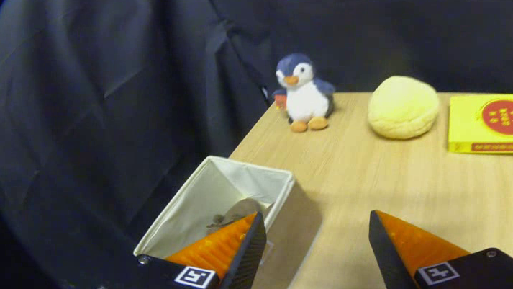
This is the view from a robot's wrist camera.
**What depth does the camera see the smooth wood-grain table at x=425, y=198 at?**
about 13.1 inches

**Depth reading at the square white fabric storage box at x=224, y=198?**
about 18.2 inches

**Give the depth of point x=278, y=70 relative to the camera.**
about 22.3 inches

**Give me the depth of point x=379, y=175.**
about 16.6 inches

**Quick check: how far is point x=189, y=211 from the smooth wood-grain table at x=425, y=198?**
about 16.7 inches

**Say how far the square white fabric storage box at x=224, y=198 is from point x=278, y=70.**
about 14.6 inches

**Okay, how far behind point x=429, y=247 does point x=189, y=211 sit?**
about 12.8 inches

